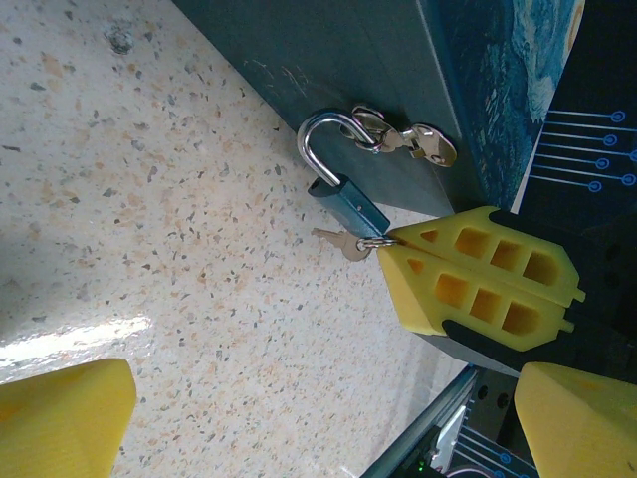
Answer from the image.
**What two moves in the plane at right angles to the fingers would put the TCP in line with the hasp staple near (370, 123)?**
Slide 13 millimeters right and 51 millimeters up.

**Tell the distance of the fingers tips to the padlock near (348, 204).**
Approximately 61 millimeters.

**How far does the hand have to reach forward to get level with the dark teal box near (348, 60)?**
Around 39 millimeters forward.

**Determine the left-right offset of the dark teal box near (348, 60) from the fingertips.**
It comes to 6 millimeters right.

